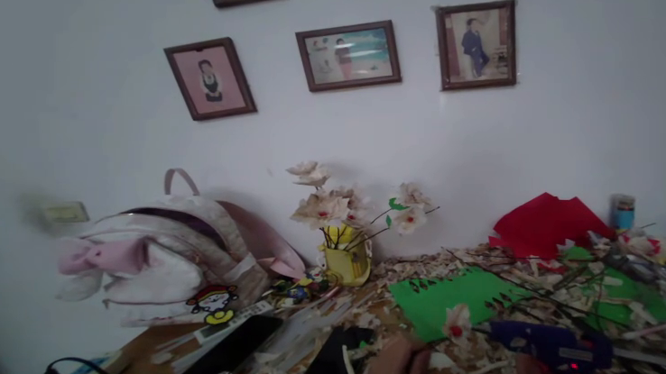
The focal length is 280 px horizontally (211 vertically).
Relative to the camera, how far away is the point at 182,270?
526 millimetres

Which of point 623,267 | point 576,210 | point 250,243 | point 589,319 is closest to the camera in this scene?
point 589,319

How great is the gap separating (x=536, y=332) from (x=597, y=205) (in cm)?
55.6

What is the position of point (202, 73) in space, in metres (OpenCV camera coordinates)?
(-0.276, -0.333, 0.698)

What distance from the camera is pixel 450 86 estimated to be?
21.63 inches

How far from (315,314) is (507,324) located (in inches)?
16.56

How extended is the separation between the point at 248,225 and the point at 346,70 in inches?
21.69

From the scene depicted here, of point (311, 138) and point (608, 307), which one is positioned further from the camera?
point (311, 138)

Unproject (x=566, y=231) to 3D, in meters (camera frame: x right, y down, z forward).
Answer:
(0.564, 0.147, 0.581)

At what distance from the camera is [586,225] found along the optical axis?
563 mm

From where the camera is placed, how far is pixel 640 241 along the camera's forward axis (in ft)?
1.296

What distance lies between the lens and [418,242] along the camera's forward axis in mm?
689

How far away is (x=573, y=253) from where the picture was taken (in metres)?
0.512

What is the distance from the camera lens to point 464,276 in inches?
21.29

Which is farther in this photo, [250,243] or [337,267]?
[250,243]

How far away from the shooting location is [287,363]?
45.9 cm

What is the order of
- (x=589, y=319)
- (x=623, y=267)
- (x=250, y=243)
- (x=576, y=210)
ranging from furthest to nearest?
(x=250, y=243), (x=576, y=210), (x=623, y=267), (x=589, y=319)

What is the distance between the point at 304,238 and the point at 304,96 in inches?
18.50

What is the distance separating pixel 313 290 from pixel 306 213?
0.995 ft

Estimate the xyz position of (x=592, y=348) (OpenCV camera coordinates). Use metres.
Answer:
(0.217, 0.184, 0.199)

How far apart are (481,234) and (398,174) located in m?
0.286

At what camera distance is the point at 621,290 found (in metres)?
0.396

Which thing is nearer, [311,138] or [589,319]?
[589,319]
